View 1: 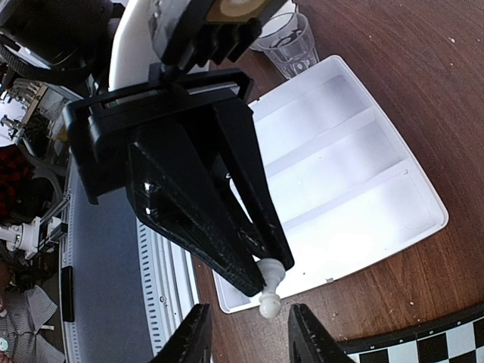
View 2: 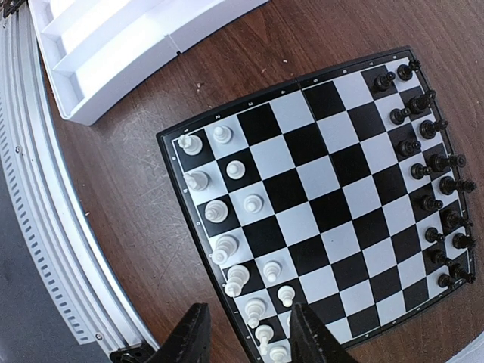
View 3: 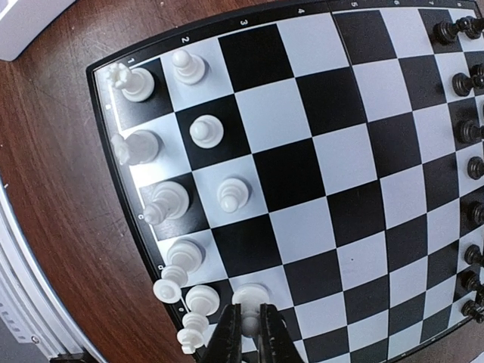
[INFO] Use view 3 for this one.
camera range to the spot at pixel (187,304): 5.2 inches.
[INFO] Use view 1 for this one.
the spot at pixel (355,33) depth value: 14.4 inches.
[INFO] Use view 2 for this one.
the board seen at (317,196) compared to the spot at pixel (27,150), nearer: The board seen at (317,196).
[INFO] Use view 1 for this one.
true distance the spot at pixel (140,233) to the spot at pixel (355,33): 21.2 inches.
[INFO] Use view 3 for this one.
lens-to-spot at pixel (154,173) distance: 5.0 inches.
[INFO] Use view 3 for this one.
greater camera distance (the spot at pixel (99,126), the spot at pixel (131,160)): The spot at pixel (99,126).
